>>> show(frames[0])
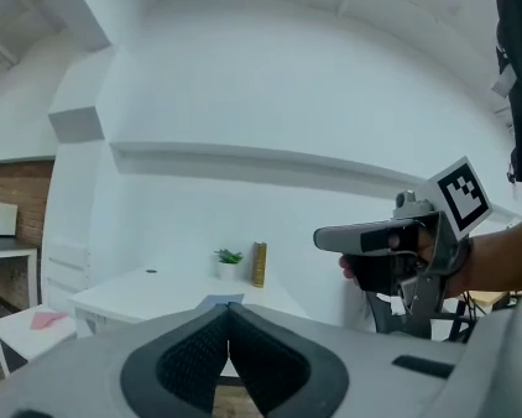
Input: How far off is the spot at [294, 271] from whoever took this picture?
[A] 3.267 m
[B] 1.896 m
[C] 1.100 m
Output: [C]
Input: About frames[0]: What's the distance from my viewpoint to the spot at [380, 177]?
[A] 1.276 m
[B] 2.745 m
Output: [A]
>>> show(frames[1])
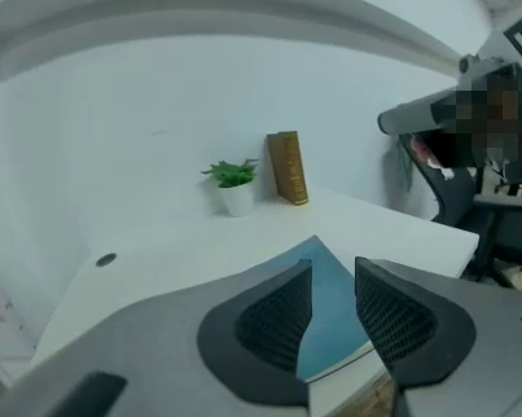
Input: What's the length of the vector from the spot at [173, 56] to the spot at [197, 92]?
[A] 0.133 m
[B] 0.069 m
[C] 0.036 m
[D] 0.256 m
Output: [A]
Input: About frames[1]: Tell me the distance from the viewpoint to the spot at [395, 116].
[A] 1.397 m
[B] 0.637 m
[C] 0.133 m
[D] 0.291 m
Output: [C]
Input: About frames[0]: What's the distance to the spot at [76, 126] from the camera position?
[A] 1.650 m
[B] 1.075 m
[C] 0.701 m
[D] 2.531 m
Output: [C]
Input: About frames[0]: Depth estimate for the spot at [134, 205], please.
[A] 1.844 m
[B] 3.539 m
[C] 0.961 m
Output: [C]
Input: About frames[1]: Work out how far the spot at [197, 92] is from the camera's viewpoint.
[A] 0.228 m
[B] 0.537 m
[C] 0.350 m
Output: [B]
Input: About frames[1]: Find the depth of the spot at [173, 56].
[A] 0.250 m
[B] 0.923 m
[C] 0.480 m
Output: [C]
